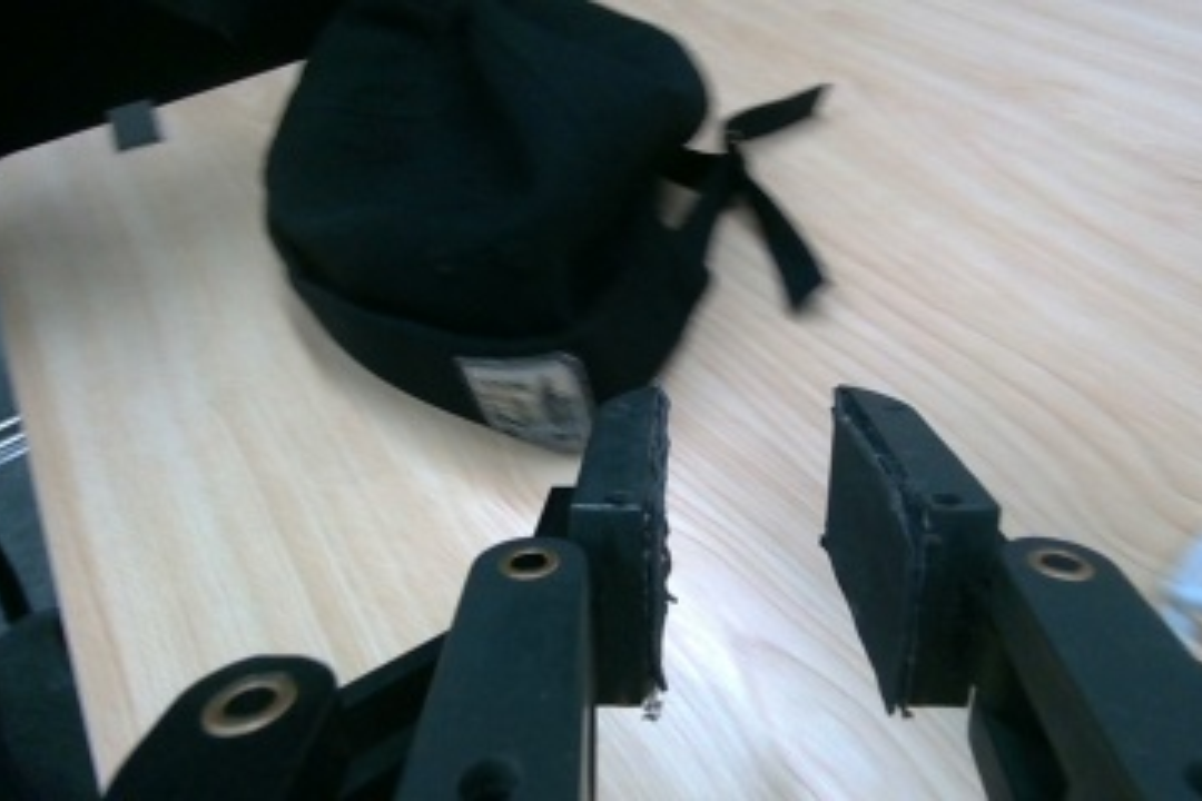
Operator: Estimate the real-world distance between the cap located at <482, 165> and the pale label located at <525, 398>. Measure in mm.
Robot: Looks like 66 millimeters.
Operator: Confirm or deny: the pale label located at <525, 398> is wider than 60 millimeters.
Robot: Nope
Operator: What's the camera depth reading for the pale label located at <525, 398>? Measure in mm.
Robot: It's roughly 201 millimeters from the lens.
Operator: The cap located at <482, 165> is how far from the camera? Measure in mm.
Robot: Approximately 200 millimeters.
